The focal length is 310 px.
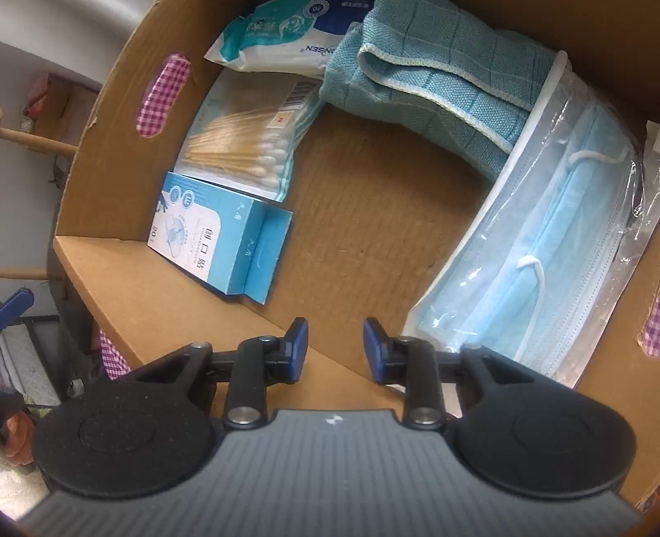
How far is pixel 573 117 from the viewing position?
0.432 feet

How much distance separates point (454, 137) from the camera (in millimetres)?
164

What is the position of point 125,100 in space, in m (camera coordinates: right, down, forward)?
(-0.168, -0.128, 0.182)

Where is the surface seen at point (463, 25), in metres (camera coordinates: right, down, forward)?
(0.084, -0.151, 0.144)

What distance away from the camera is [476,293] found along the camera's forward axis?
0.16m

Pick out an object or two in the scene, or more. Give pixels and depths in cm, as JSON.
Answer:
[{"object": "folded teal cloth", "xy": [433, 82], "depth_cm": 15.6}, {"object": "cotton swab bag", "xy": [243, 144], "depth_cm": 21.9}, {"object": "wipes pack", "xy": [284, 36], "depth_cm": 18.5}, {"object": "blue plaster carton", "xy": [214, 244], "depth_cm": 21.4}]

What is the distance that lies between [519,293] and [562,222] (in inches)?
1.97

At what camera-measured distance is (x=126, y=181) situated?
0.22 meters

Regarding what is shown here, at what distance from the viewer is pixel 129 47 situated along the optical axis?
158 mm

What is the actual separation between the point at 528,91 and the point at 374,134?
11.1cm

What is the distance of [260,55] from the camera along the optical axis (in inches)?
7.49

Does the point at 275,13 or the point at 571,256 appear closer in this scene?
the point at 571,256

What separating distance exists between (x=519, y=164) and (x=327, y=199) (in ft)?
0.42

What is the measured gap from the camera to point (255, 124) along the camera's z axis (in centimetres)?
21.7

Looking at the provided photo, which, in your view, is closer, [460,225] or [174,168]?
[460,225]

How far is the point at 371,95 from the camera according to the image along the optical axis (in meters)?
0.17

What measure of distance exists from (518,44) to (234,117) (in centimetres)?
22.4

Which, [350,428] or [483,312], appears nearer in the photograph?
[350,428]
